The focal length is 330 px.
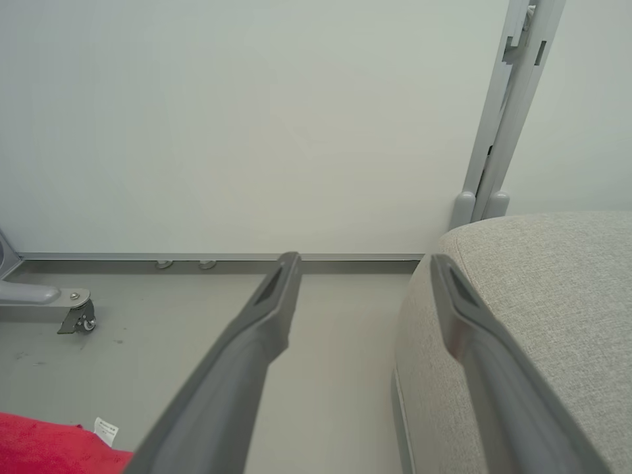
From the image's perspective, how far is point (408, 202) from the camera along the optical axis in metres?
0.623

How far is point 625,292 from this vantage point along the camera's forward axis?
0.222 meters

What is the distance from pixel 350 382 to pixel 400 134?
437 mm

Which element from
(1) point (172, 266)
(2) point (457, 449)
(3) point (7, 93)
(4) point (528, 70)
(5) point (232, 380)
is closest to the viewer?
(5) point (232, 380)

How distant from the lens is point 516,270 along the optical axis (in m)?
0.269

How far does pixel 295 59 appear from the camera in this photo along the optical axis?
491 mm

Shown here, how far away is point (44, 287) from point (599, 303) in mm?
842

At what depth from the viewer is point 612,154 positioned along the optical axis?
1.744 ft

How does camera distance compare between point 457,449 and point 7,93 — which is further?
point 7,93

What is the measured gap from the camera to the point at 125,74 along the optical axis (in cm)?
51.9

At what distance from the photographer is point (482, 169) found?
575 millimetres

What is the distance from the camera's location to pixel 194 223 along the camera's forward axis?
0.680 metres

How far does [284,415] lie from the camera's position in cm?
51.5

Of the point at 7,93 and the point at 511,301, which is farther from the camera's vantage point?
the point at 7,93

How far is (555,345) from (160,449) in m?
0.252

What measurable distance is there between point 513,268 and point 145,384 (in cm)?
59.7

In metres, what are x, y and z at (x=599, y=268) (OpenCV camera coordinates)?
(0.243, 0.028, 0.247)

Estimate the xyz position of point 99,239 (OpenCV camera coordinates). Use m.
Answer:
(-0.446, 0.005, 0.715)

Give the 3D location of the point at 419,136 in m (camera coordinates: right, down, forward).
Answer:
(0.180, -0.175, 0.546)

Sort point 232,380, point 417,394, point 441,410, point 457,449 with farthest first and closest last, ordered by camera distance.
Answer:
point 417,394, point 441,410, point 457,449, point 232,380

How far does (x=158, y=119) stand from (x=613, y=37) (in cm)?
73.4

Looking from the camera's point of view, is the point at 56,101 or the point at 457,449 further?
the point at 56,101

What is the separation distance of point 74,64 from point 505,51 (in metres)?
0.659
